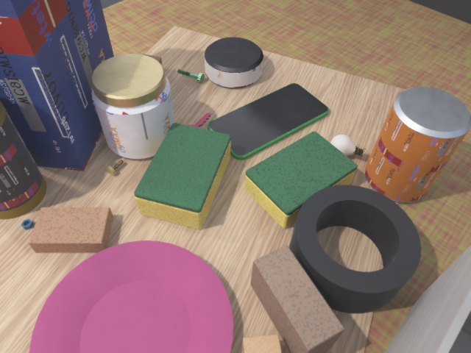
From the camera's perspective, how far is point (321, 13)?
27.92 inches

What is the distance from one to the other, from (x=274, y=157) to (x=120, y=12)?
17.46 inches

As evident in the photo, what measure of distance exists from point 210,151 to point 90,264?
16.7 cm

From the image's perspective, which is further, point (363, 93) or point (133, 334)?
point (363, 93)

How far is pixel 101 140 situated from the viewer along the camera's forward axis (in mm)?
495

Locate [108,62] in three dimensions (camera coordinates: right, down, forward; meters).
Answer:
(-0.141, -0.126, 0.437)

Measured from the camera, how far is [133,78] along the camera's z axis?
421mm

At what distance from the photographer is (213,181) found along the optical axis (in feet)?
1.36

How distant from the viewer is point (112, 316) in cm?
35.3

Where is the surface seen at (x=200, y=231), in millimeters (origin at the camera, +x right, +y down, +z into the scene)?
(-37, 58, 415)

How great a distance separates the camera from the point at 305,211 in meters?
0.38

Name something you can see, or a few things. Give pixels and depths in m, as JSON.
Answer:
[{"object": "can", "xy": [233, 62], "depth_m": 0.546}]

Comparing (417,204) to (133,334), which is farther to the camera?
(417,204)

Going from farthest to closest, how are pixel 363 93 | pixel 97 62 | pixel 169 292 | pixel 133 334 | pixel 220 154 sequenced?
pixel 363 93 > pixel 97 62 > pixel 220 154 > pixel 169 292 > pixel 133 334

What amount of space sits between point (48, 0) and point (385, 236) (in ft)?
1.26

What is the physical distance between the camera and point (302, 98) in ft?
1.78

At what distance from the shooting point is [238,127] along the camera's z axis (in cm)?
50.3

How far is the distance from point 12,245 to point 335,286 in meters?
0.32
